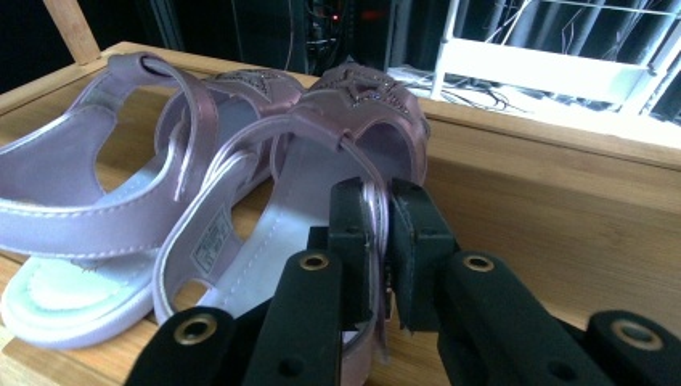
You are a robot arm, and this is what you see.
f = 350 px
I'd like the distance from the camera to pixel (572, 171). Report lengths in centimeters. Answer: Approx. 20.2 centimeters
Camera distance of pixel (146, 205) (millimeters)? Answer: Approx. 103 millimeters
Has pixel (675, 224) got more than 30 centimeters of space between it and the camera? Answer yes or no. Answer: No
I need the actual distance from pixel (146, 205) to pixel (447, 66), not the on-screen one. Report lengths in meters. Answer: Approx. 1.628 meters
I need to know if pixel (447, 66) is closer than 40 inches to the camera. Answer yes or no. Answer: No
